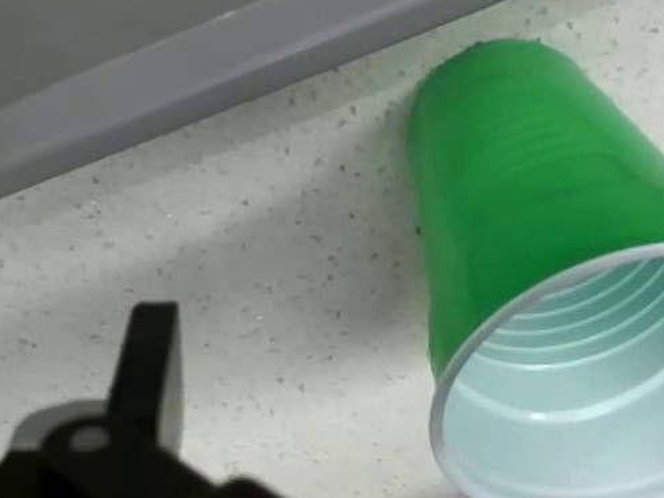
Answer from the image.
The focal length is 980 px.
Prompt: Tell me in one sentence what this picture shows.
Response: A green plastic cup with a pale interior lies on its side on a speckled light surface, beside a gray edge and with part of a dark gripper in the lower left corner.

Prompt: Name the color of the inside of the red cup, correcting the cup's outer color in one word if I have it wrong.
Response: Green

Prompt: Along the viewing direction, how far away is the green cup located at (535, 170)? Answer in a sentence.
Response: That's 23.9 cm.

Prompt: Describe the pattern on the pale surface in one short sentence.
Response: It is covered with small, scattered dark specks.

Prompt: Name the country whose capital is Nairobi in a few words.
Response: Kenya, in East Africa

